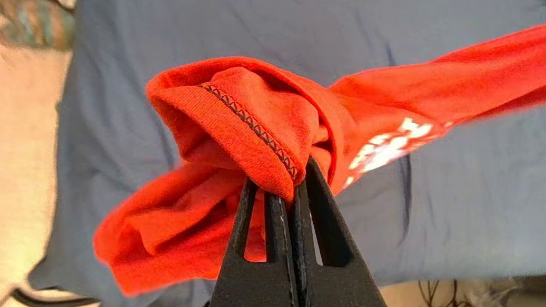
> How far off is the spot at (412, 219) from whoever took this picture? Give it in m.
0.678
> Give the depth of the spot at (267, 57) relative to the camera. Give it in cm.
63.5
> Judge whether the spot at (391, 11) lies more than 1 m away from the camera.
No.
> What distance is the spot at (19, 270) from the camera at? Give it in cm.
80.9
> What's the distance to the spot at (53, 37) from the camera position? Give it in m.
0.911
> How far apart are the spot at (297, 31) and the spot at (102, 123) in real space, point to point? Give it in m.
0.406
